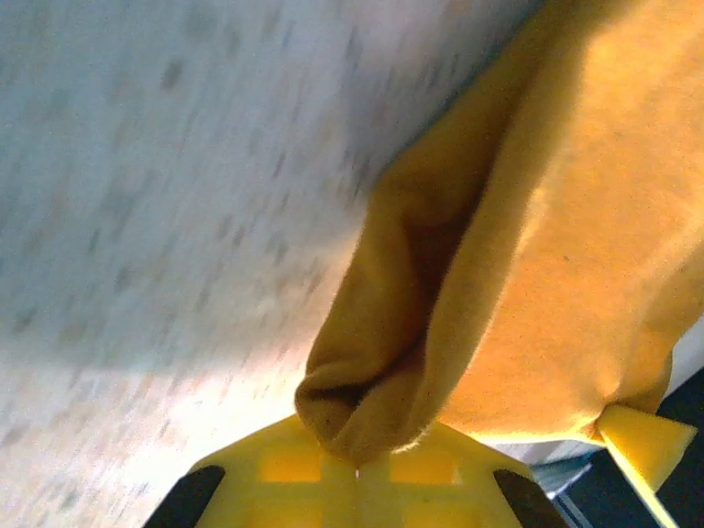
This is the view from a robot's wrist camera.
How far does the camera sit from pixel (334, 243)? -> I'd say 3.4 inches.
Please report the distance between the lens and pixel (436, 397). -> That's 3.0 inches.
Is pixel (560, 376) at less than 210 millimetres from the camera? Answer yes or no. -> yes
